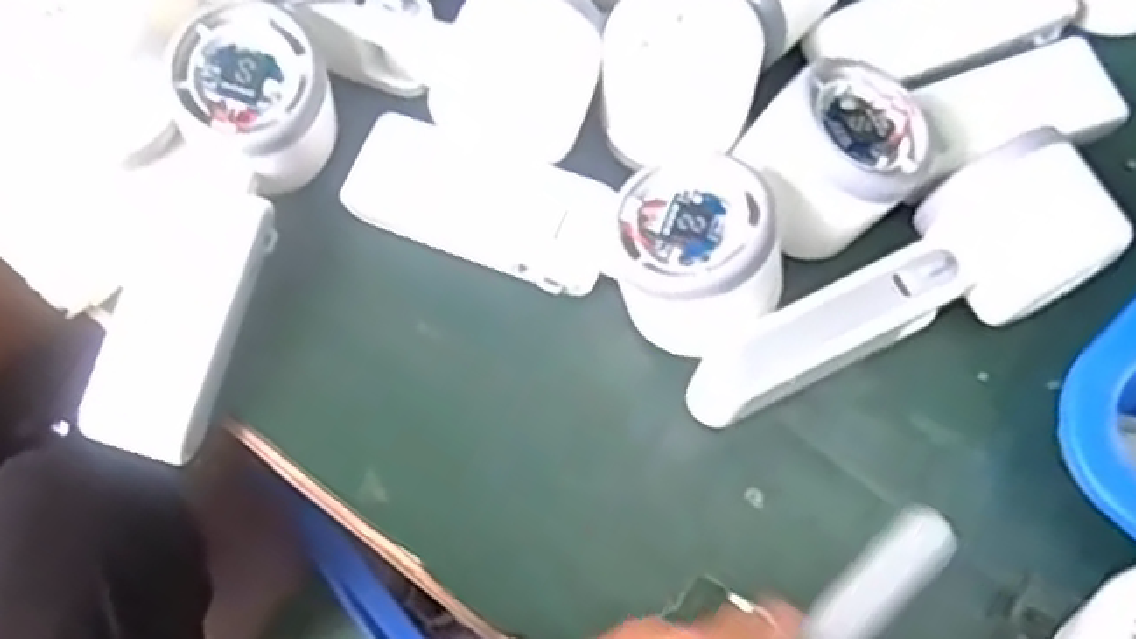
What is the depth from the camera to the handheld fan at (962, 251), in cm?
40.2
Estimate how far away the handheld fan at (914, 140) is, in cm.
42.9
